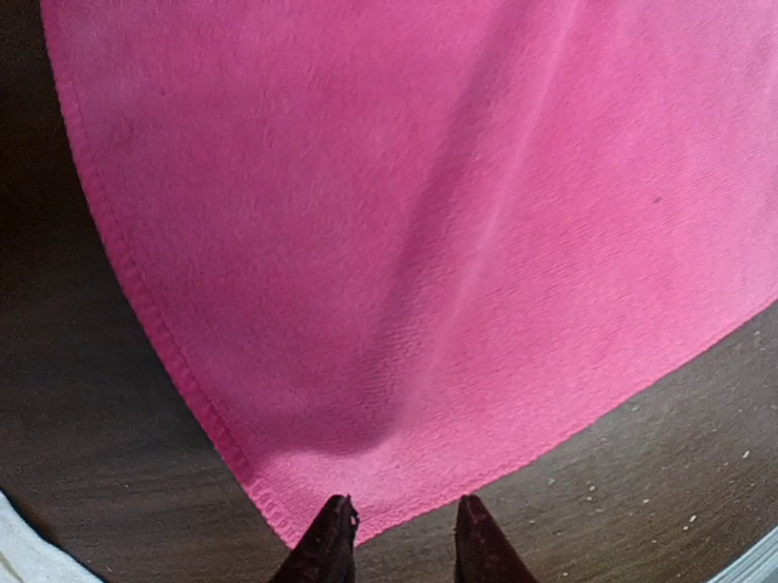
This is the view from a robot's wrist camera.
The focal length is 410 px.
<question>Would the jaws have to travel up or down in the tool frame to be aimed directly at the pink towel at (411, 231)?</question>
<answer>up</answer>
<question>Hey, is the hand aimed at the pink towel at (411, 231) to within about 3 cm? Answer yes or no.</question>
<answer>no</answer>
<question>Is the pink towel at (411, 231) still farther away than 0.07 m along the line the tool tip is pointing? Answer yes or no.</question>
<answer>no</answer>
